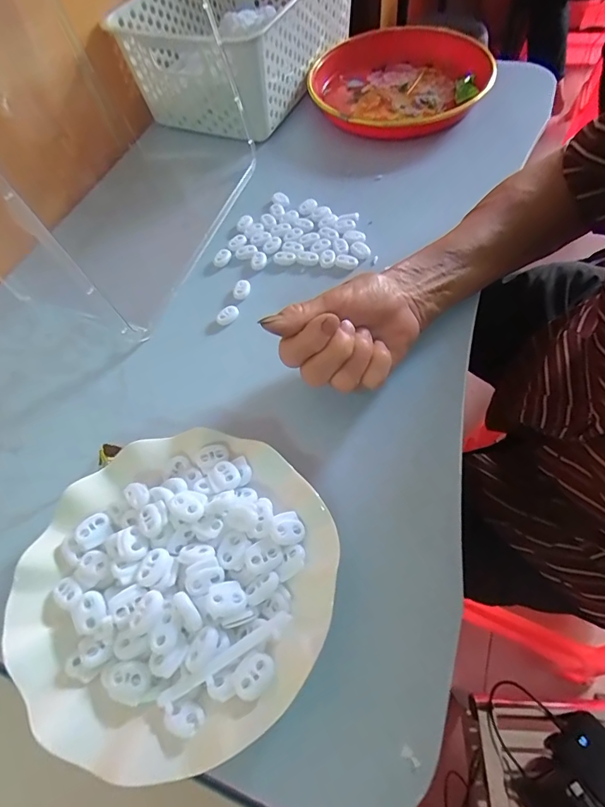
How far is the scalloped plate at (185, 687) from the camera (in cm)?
26.0
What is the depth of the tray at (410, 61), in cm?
54.6
